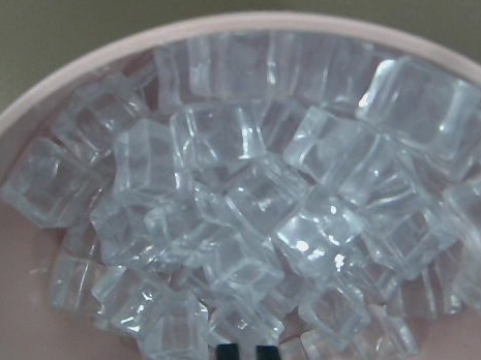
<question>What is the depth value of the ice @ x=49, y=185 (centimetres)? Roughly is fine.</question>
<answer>16 cm.</answer>
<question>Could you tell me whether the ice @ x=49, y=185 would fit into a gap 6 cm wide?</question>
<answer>Yes.</answer>
